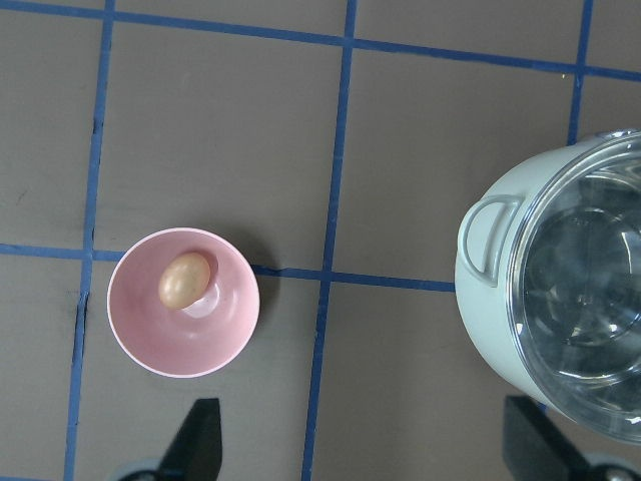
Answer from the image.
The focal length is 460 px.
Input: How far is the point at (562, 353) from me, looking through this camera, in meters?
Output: about 0.439 m
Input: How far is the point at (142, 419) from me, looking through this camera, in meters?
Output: about 0.470 m
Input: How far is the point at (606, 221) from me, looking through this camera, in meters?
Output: about 0.445 m
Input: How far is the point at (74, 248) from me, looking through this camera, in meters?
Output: about 0.465 m
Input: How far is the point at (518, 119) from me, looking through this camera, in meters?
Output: about 0.481 m
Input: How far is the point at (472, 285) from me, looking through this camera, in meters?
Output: about 0.399 m
